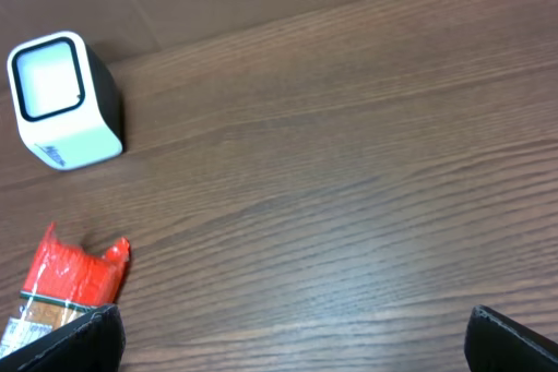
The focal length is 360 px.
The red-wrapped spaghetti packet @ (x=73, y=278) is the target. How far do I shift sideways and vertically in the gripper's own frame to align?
190 mm left, 121 mm down.

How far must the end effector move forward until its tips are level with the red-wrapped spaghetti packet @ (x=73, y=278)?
173 mm.

